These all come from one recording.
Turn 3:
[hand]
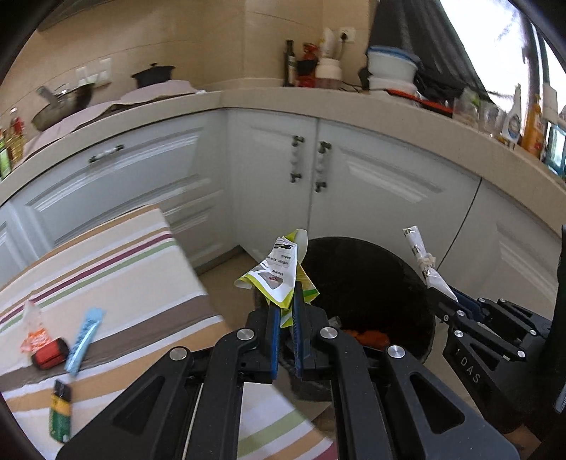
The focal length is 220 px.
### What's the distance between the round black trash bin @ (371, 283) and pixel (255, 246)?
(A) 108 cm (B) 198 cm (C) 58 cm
C

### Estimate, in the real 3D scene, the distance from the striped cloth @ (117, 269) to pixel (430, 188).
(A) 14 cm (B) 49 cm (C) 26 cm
B

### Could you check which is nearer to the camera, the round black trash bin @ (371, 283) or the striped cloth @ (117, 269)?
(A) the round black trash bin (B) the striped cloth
B

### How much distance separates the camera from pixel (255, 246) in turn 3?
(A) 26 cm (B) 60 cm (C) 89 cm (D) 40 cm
C

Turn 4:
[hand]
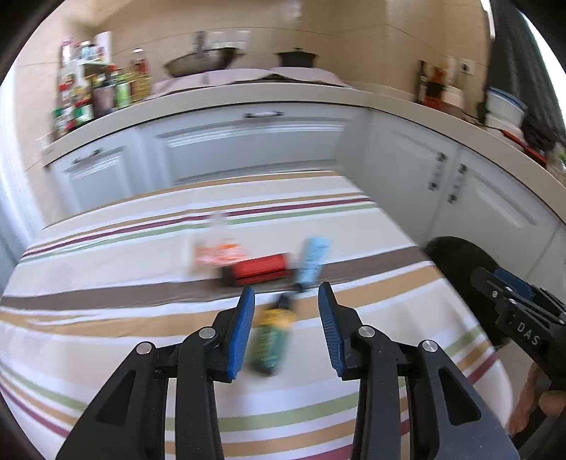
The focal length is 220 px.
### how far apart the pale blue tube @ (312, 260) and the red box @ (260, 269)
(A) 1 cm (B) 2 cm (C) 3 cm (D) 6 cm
D

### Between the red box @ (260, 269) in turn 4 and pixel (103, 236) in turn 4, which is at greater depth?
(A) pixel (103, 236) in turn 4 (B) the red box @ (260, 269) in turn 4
A

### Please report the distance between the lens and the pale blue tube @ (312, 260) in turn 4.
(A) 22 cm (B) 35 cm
A

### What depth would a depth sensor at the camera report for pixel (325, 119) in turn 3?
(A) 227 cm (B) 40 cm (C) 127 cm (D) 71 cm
B

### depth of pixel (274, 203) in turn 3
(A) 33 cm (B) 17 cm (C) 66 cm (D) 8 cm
C

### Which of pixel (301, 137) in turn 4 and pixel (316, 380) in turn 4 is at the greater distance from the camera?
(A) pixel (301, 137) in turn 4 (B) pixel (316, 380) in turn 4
A

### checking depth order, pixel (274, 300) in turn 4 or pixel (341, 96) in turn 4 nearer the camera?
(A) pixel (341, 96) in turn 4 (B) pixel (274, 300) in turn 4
B

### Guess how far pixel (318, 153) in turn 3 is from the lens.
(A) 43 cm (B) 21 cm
A

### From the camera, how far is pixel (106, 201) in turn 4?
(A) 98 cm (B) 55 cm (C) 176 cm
B

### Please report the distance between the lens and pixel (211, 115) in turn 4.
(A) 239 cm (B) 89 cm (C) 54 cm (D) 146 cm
C

